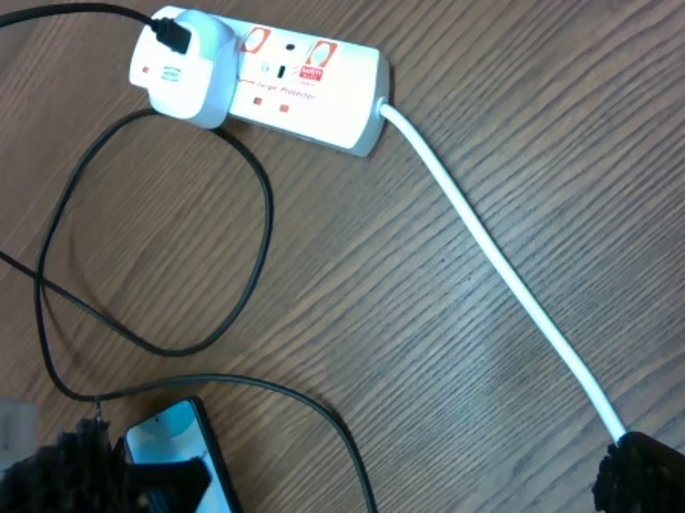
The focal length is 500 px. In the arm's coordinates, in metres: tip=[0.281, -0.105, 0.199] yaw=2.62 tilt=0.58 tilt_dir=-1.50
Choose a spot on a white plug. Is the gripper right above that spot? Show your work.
White plug: at (181, 77)
Where the gripper would land: (497, 350)
Gap right in the picture ~ -0.189 m
Gap up in the picture ~ 0.169 m
Picture right, in the arm's axes = (cos(yaw), sin(yaw)) = (cos(2.62), sin(2.62)) = (-0.867, 0.498)
Picture up, in the arm's axes = (-sin(yaw), cos(yaw)) = (-0.498, -0.867)
Move = gap right * picture right + gap up * picture up = -0.189 * (-0.867, 0.498) + 0.169 * (-0.498, -0.867) = (0.080, -0.241) m
Goal = tip + move = (0.281, -0.105) + (0.080, -0.241) = (0.361, -0.346) m
Length of the move = sqrt(0.080**2 + (-0.241)**2) = 0.254 m
Lined up (within 0.02 m)? 0.254 >= 0.02, so no
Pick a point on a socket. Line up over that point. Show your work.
Socket: at (304, 83)
Where the gripper would land: (497, 350)
Gap right in the picture ~ -0.118 m
Gap up in the picture ~ 0.167 m
Picture right, in the arm's axes = (cos(yaw), sin(yaw)) = (cos(2.62), sin(2.62)) = (-0.867, 0.498)
Picture up, in the arm's axes = (-sin(yaw), cos(yaw)) = (-0.498, -0.867)
Move = gap right * picture right + gap up * picture up = -0.118 * (-0.867, 0.498) + 0.167 * (-0.498, -0.867) = (0.019, -0.204) m
Goal = tip + move = (0.281, -0.105) + (0.019, -0.204) = (0.300, -0.309) m
Length of the move = sqrt(0.019**2 + (-0.204)**2) = 0.205 m
Lined up to begin with (within 0.02 m)? 0.205 >= 0.02, so no
